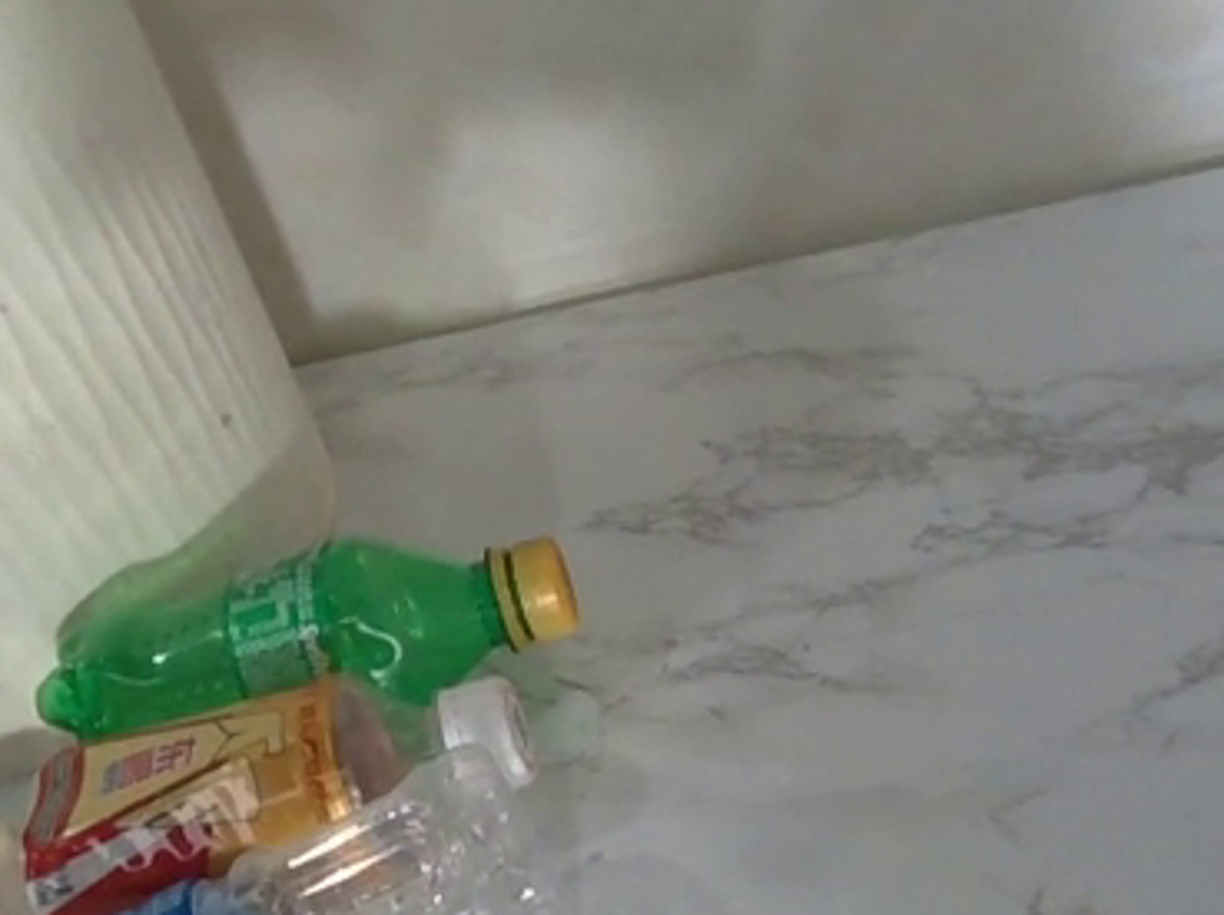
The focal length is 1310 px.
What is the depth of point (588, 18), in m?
0.512
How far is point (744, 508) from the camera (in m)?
0.427
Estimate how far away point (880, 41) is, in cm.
49.2
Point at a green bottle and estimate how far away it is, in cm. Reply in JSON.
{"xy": [399, 618], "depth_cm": 37.2}
